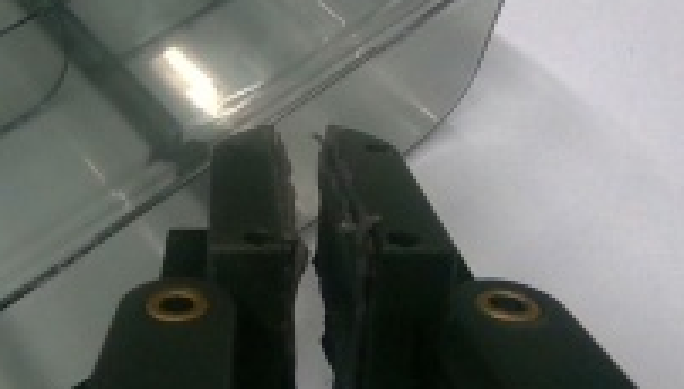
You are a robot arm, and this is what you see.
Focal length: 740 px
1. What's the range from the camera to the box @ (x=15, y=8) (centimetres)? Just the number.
17
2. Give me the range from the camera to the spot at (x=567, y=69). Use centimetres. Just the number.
18
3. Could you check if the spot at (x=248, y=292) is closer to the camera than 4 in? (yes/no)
Yes.
